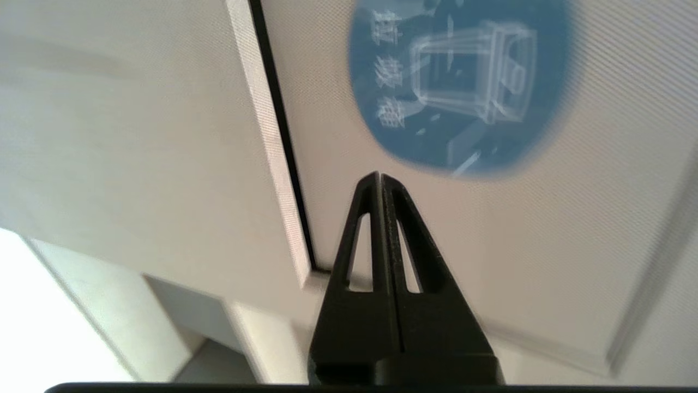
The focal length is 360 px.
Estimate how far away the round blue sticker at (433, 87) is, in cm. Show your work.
True size ~ 9.1 cm
Edge pixels: (353, 87), (563, 87)
Apparent size = 563 - 353 = 210 px
Depth = focal length * true size / apparent size = 360 * 9.1 / 210 = 15.6 cm
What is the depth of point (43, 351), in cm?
61.8
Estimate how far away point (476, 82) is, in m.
0.149
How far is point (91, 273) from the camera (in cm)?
63.8
